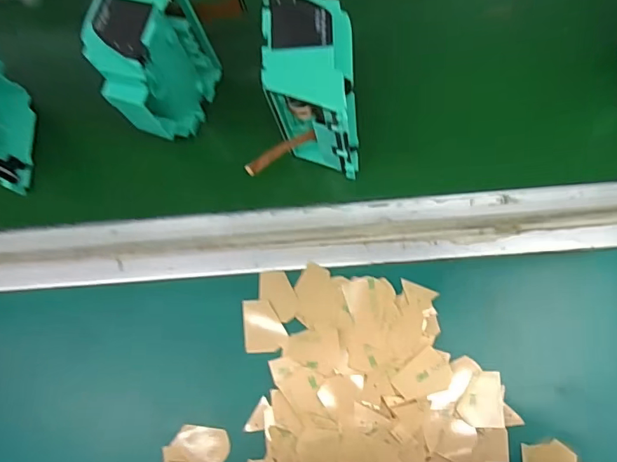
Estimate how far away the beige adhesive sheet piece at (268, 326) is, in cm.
26.9
